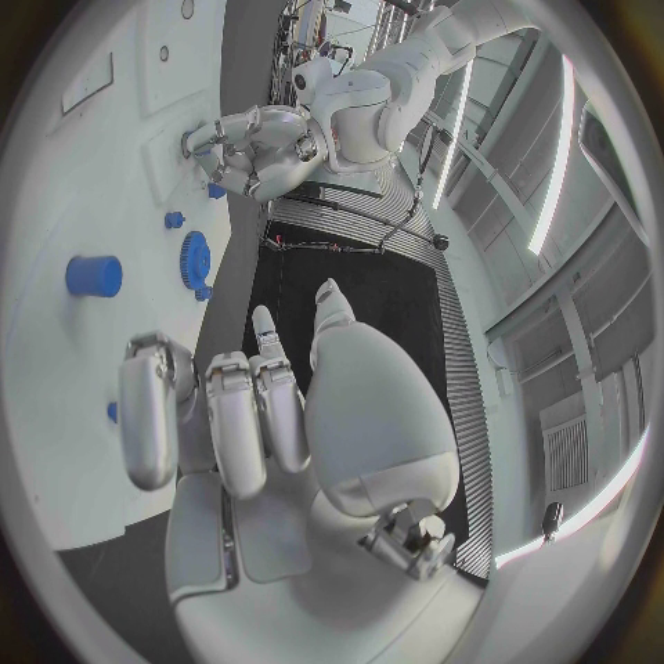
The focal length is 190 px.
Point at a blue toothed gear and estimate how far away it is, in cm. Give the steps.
Location: (194, 256)
Endpoints: (195, 231), (195, 289)
Size in pixels = 289 - 231 = 58 px
Physical size ≈ 5.9 cm
Depth = focal length × physical size / size in pixels = 190 × 5.9 / 58 = 19.3 cm
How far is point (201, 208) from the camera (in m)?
0.202
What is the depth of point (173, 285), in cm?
16.9
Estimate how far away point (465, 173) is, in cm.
231.2
